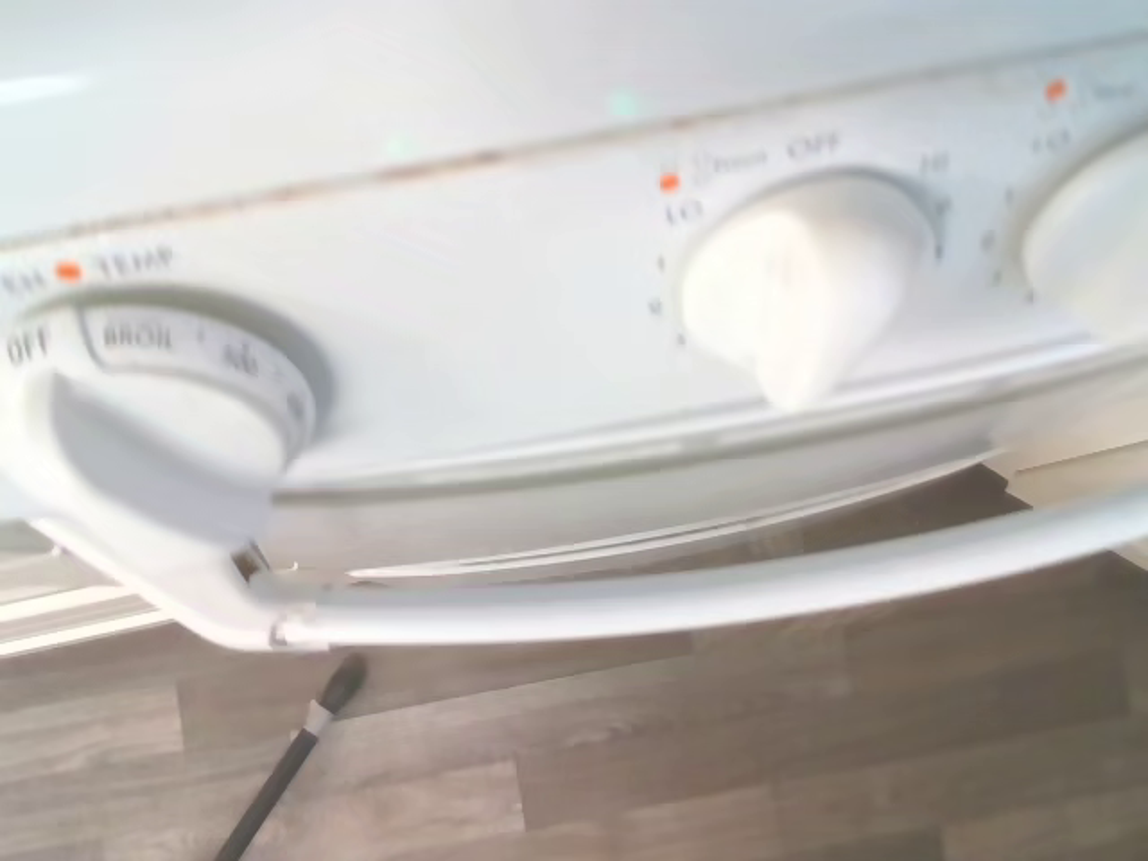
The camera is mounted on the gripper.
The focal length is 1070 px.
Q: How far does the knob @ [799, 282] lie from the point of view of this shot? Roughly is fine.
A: 20 cm
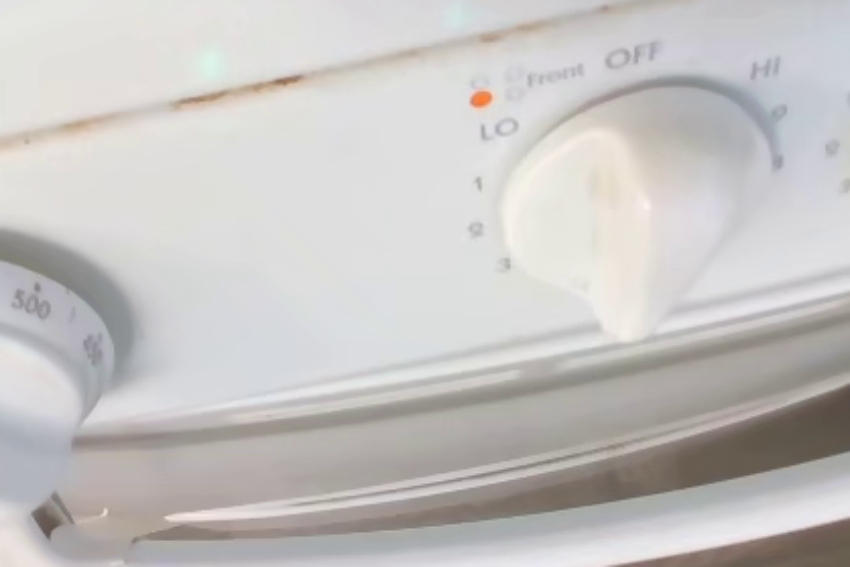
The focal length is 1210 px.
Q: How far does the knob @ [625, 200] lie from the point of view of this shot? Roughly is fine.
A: 21 cm
